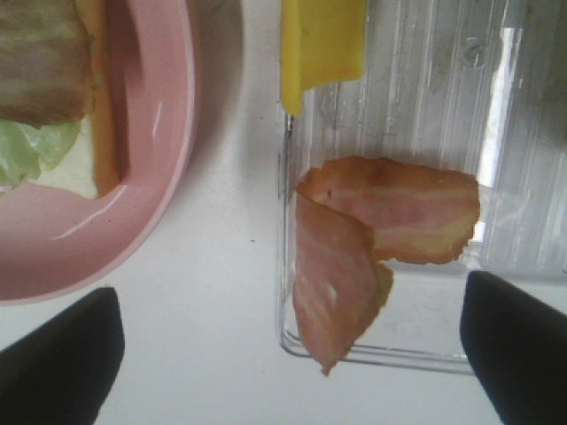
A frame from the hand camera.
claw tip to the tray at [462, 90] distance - 11.1 cm
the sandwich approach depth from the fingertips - 6.0 cm
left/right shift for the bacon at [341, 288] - 1.6 cm to the right
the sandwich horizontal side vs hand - left
